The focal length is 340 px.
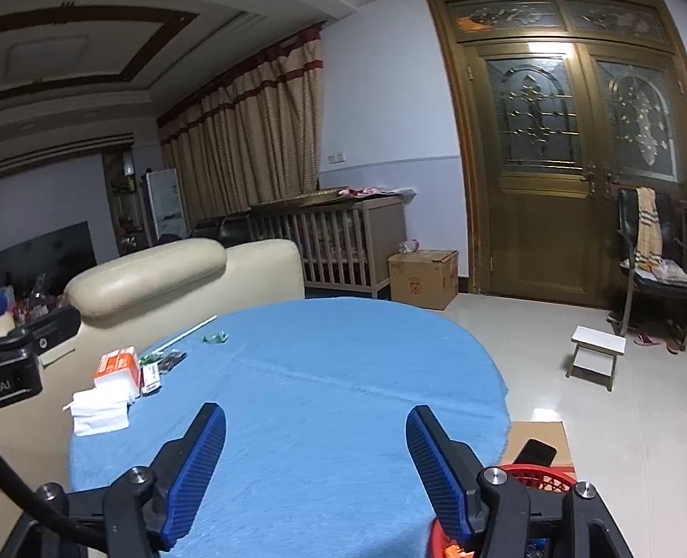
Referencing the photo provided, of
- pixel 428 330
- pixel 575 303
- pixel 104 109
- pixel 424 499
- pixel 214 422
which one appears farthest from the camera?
pixel 104 109

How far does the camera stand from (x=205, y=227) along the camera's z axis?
12.802 ft

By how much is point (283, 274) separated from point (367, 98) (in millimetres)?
2157

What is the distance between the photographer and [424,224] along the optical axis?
2729mm

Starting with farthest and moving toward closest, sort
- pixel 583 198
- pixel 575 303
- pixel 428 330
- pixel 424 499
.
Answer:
pixel 575 303 > pixel 583 198 > pixel 428 330 > pixel 424 499

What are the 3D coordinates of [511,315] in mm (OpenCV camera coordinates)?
(1195, 225, 2155)

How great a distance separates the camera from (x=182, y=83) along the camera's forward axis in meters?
3.416

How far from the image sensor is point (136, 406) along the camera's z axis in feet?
1.718

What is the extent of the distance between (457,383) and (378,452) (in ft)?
0.671

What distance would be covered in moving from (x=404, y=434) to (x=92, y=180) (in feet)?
15.837

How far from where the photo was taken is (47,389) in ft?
1.833

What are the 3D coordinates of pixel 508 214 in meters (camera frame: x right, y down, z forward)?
(1.273, -0.523, 2.341)

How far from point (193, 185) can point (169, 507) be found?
4.684 meters

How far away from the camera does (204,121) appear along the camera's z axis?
3.652 m

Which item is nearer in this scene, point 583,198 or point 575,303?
point 583,198

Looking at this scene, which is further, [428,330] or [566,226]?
[566,226]

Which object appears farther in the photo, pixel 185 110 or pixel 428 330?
pixel 185 110

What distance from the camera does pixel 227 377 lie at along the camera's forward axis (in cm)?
62.1

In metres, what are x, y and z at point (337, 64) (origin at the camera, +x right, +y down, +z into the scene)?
(-0.010, -2.010, 2.666)

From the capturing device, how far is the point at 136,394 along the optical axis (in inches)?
21.58

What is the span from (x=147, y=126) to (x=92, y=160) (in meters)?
1.017

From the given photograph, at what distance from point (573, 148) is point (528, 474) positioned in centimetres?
243.4

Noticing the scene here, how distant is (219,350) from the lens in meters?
0.743
